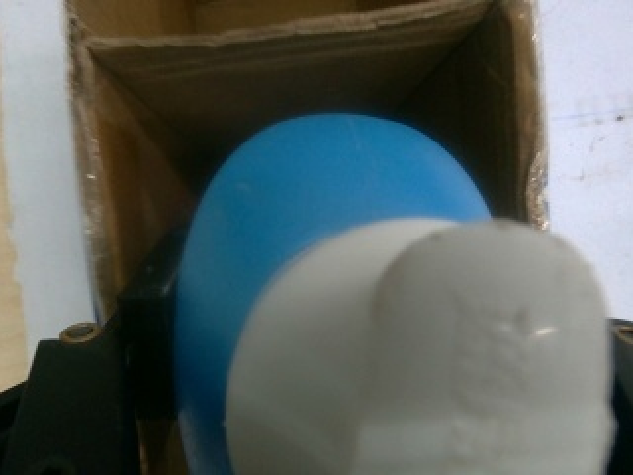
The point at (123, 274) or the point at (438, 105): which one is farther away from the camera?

The point at (438, 105)

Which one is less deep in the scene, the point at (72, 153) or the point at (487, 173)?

The point at (487, 173)

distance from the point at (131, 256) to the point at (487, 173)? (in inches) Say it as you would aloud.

Three inches

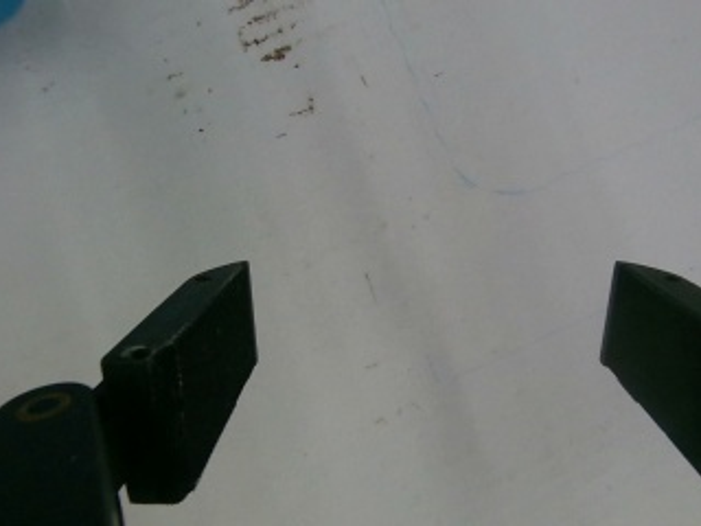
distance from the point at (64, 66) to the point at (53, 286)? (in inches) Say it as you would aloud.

Four inches

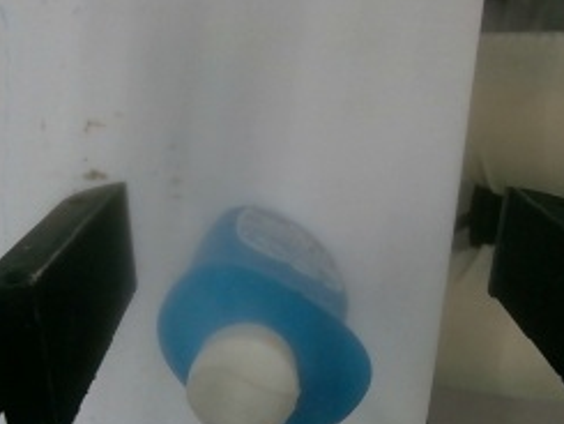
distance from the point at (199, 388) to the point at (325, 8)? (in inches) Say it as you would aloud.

Ten inches

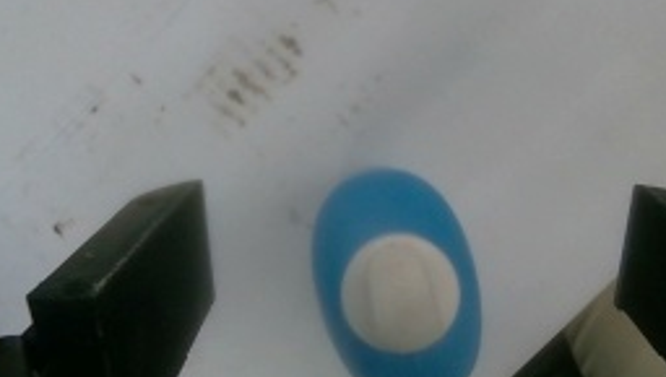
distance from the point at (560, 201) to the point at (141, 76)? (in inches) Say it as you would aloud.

Ten inches

